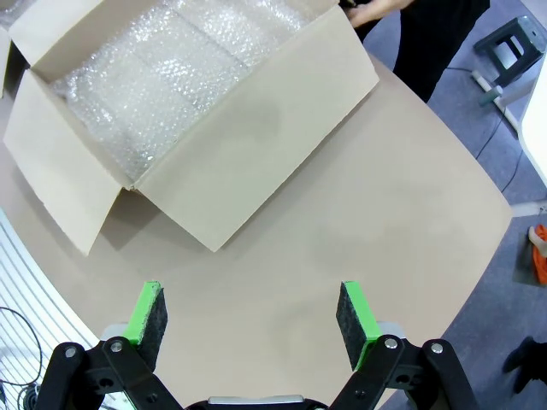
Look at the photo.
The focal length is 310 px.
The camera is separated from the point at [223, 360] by 38.1 cm.
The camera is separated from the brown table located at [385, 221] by 41.7 cm.
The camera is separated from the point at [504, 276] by 141.6 cm.
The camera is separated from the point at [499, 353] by 137.1 cm.
